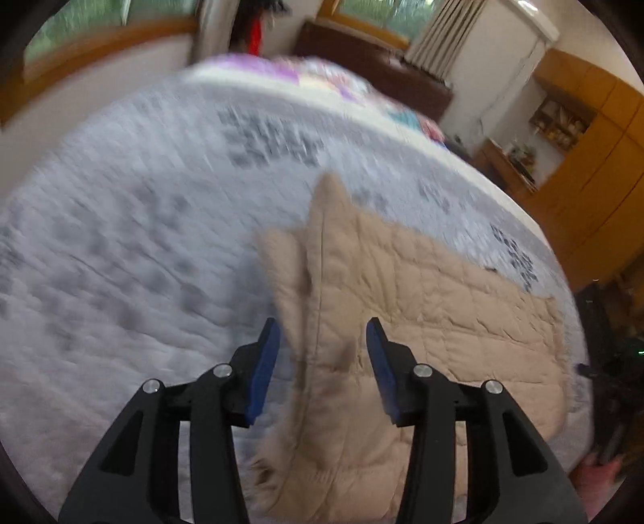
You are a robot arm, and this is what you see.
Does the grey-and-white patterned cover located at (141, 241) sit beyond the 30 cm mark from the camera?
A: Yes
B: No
B: No
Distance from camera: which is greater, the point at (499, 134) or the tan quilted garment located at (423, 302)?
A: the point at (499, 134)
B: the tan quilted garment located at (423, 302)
A: the point at (499, 134)
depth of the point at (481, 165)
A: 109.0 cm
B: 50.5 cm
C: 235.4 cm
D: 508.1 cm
C: 235.4 cm
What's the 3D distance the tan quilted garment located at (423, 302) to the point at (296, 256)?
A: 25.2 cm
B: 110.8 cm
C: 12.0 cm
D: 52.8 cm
C: 12.0 cm
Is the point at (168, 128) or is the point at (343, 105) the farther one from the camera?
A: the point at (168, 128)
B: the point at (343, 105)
B: the point at (343, 105)
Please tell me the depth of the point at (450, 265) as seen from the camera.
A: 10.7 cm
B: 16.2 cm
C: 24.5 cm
C: 24.5 cm
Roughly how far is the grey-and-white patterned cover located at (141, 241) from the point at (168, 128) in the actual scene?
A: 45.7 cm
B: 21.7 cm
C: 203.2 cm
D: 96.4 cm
B: 21.7 cm
